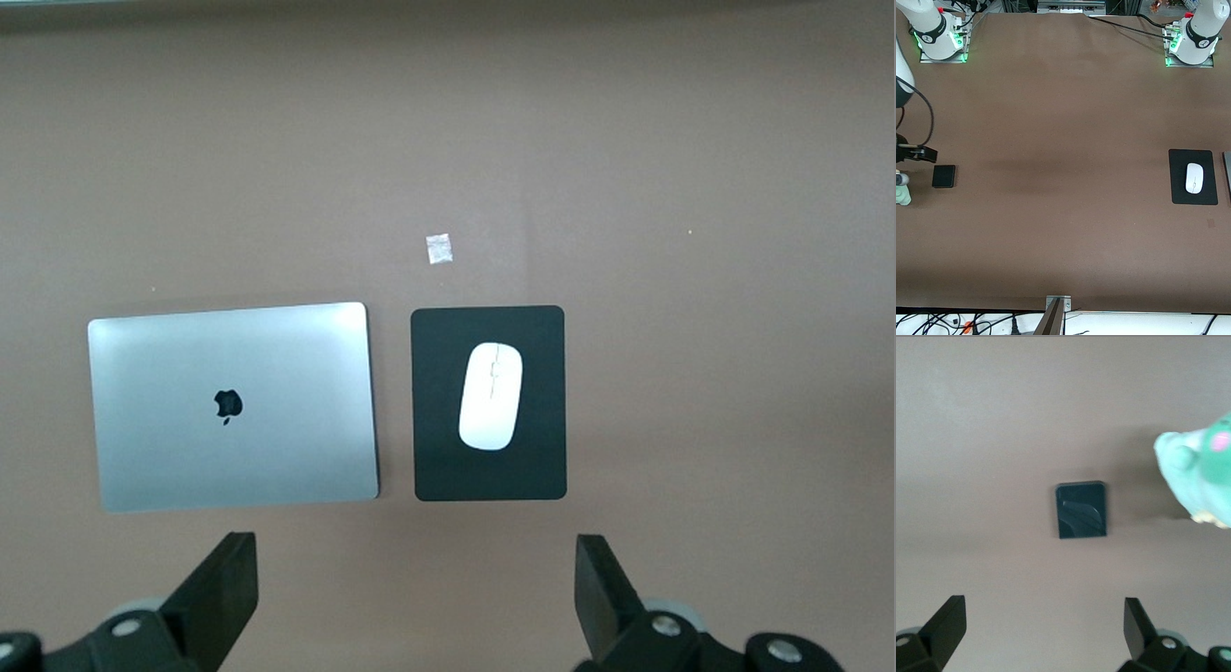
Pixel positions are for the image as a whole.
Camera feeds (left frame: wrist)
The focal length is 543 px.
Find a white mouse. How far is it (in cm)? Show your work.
Location: (492, 398)
Endpoints: (481, 450), (499, 343)
Apparent size = sqrt((499 - 481)^2 + (450 - 343)^2) = 109 px
Actual size ≈ 11.3 cm
Depth = focal length * actual size / apparent size = 543 * 11.3 / 109 = 56.3 cm
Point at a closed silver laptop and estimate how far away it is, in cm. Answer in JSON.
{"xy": [232, 407], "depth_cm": 57.4}
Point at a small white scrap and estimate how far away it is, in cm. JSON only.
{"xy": [437, 250], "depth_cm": 57.5}
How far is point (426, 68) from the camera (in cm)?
56.9
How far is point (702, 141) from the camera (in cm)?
56.4
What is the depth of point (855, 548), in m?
0.572
